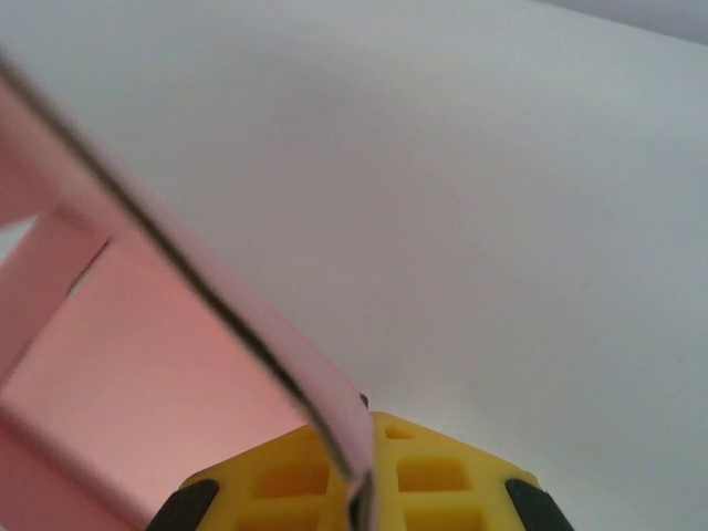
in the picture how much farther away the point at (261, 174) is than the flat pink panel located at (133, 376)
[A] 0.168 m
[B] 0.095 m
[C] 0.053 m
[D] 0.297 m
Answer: C
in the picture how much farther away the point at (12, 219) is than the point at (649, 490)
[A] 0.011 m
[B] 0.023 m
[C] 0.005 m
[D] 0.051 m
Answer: D
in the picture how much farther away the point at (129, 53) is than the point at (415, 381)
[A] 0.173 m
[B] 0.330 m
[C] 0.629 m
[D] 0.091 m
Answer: D
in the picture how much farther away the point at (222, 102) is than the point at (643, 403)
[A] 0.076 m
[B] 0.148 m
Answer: A
